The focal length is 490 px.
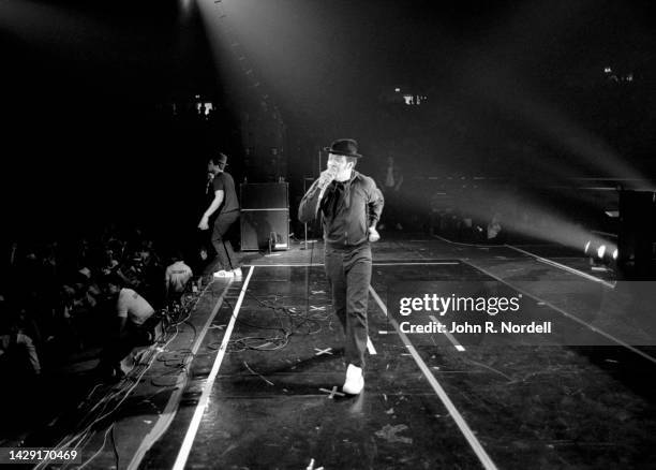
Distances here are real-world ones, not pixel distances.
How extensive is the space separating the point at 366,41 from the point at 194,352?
13.5m

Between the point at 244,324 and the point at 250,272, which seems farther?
the point at 250,272

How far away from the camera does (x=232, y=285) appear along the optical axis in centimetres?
745

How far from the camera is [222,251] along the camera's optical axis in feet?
26.1

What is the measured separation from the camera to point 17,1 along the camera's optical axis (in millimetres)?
10117

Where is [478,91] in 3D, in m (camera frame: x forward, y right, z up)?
(18.12, 5.62, 5.34)

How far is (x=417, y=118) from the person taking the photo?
18922 millimetres

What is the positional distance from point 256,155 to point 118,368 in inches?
318

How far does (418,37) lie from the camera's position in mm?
15609

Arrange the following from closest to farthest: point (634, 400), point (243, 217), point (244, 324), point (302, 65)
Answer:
point (634, 400)
point (244, 324)
point (243, 217)
point (302, 65)

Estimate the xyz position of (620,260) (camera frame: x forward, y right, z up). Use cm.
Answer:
(700, 421, -36)

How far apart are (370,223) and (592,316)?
348cm

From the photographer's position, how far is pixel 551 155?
58.3 feet

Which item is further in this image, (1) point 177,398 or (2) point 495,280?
(2) point 495,280

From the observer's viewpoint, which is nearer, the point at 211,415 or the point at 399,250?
the point at 211,415

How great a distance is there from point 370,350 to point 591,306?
3.34 meters

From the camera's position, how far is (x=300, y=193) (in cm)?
1568

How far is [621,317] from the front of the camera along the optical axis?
228 inches

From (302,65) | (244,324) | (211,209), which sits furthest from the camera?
(302,65)

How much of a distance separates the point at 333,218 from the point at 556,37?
15.8m

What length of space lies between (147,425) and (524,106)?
58.6ft

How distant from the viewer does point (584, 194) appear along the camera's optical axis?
13695 millimetres

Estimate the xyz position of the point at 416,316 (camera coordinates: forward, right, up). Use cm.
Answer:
(590, 107, -98)
